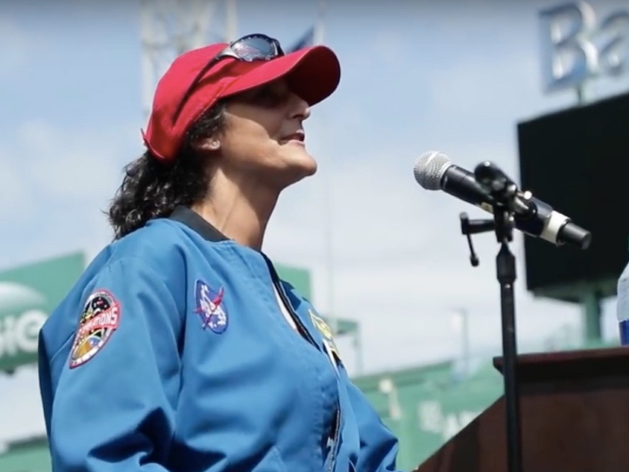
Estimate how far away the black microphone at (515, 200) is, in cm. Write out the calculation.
Edges: (417, 159), (590, 236)
Real span parallel to the image plane: about 27.4 cm
Apparent span = sqrt((590 - 417)^2 + (236 - 159)^2) = 189 px
Focal length: about 1500 px
Distance from the camera = focal length * real span / apparent span = 1500 * 27.4 / 189 = 217.5 cm
